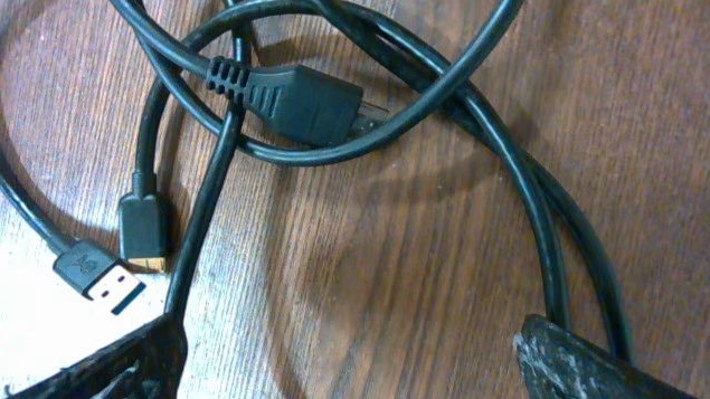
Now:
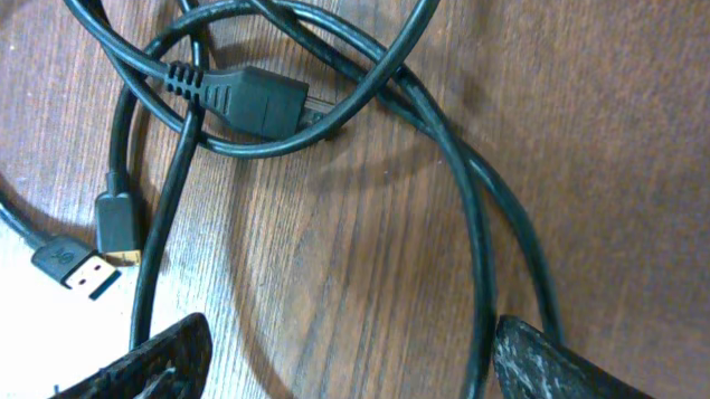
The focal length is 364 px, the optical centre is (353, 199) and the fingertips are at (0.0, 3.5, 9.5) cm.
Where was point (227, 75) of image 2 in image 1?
[275, 74]
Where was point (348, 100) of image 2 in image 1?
[410, 108]
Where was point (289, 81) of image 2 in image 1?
[344, 84]
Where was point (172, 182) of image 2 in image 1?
[208, 189]
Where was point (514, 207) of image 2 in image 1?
[585, 232]
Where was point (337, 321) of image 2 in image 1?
[379, 346]
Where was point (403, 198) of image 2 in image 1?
[457, 215]
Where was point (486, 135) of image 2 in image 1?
[554, 151]
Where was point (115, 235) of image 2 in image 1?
[140, 240]
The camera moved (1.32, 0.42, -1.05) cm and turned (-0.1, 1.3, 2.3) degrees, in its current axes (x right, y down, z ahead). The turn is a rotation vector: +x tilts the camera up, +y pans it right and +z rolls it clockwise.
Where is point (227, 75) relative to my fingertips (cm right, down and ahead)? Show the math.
In image 1: (275, 74)
Lens distortion: small
With the camera's turn undone = (275, 74) rotated by (0.1, -1.3, -2.3) degrees = (261, 76)
Disparity in x = 261 - 227 = 34 px
Pixels from centre = 261 - 353 = -92 px
Depth = (focal length · move right - pixels from centre · move ahead) / disparity = (364 · 1.32 - (-92) · (-1.05)) / 34 = (480.48 - 96.6) / 34 = 383.88 / 34 = 11.3 cm
Right of the camera = (x - centre x) · depth / focal length = (227 - 353) · 11.3 / 364 = -3.9 cm
Down from the camera = (y - centre y) · depth / focal length = (75 - 199) · 11.3 / 364 = -3.8 cm
From the fingertips = (right, down, depth) - fingertips = (-3.9, -3.8, 11.3) - (0.0, 3.5, 9.5) = (-3.9, -7.3, 1.8) cm
Between the fingers? no
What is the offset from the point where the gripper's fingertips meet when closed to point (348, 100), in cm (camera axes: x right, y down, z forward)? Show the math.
In image 1: (410, 108)
Lens distortion: small
With the camera's turn undone = (410, 108) rotated by (0.1, -1.3, -2.3) degrees = (398, 106)
Disparity in x = 398 - 348 = 50 px
Pixels from centre = 398 - 353 = 45 px
Depth = (focal length · move right - pixels from centre · move ahead) / disparity = (364 · 1.32 - 45 · (-1.05)) / 50 = (480.48 - (-47.25)) / 50 = 527.73 / 50 = 10.6 cm
Right of the camera = (x - centre x) · depth / focal length = (348 - 353) · 10.6 / 364 = -0.1 cm
Down from the camera = (y - centre y) · depth / focal length = (100 - 199) · 10.6 / 364 = -2.9 cm
From the fingertips = (right, down, depth) - fingertips = (-0.1, -2.9, 10.6) - (0.0, 3.5, 9.5) = (-0.1, -6.4, 1.1) cm
Between the fingers? no
